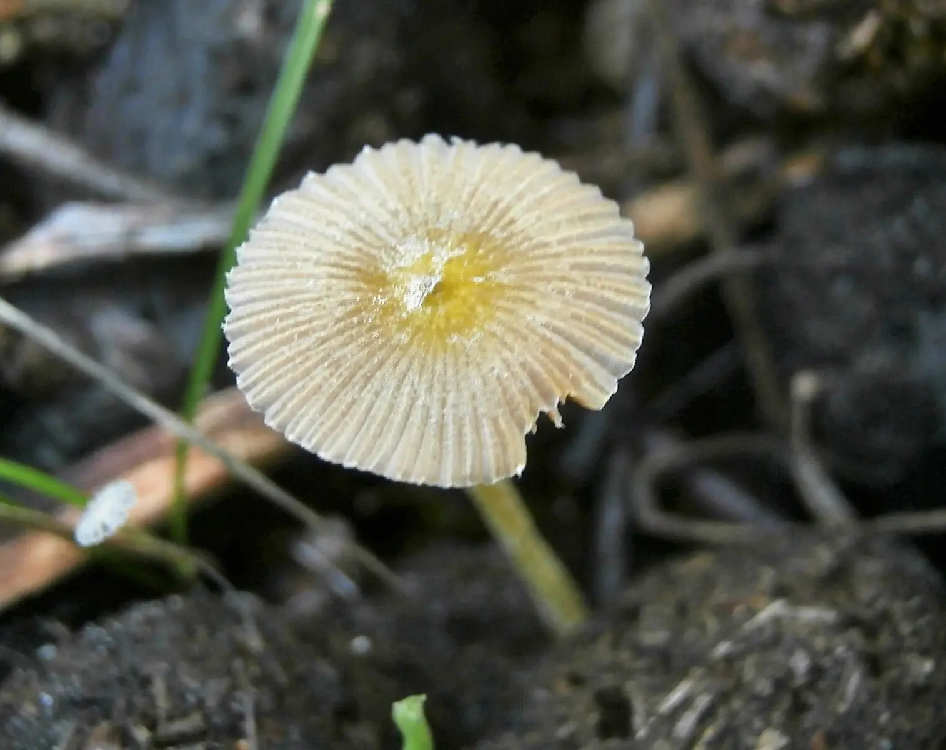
Which is nearer in depth, the small white object on ground @ [105, 512] or the spot at pixel [132, 80]? -> the small white object on ground @ [105, 512]
What distance is the mushroom stem @ [531, 555] from the camera at? (Unit: metres) Round it. -> approx. 0.10 metres
So how far away from us is the mushroom in this picture? (Unit: metres) Round it. -> approx. 0.08 metres
If I'm looking through this camera, how far away is the spot at pixel [405, 443]? (Unit: metres) Round it. -> approx. 0.08 metres
